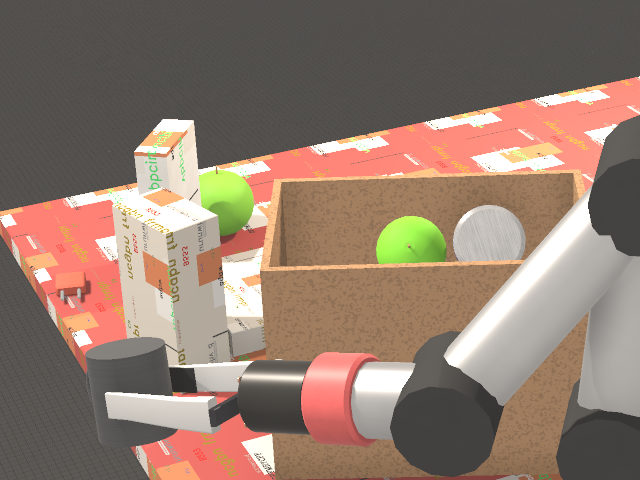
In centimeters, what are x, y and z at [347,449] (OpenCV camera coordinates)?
(2.6, 19.5, 163.9)

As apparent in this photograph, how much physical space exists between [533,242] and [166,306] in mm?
372

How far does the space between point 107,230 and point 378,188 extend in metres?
0.54

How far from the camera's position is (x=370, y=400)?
132.0 cm

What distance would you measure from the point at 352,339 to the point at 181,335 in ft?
0.84

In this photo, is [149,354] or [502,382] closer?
[502,382]

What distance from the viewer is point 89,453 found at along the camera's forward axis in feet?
9.42

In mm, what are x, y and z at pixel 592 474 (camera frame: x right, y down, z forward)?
(208, 179, 1347)

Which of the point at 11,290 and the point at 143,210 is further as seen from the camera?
the point at 11,290

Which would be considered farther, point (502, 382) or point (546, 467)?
point (546, 467)

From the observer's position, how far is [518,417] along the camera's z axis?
1616 mm

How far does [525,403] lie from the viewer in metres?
1.61

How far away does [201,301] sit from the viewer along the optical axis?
1.78m

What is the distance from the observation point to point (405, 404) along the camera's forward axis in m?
1.28

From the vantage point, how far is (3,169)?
3.95 metres

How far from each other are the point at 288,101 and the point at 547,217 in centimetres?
253.3

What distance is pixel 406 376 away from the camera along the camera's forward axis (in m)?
1.31
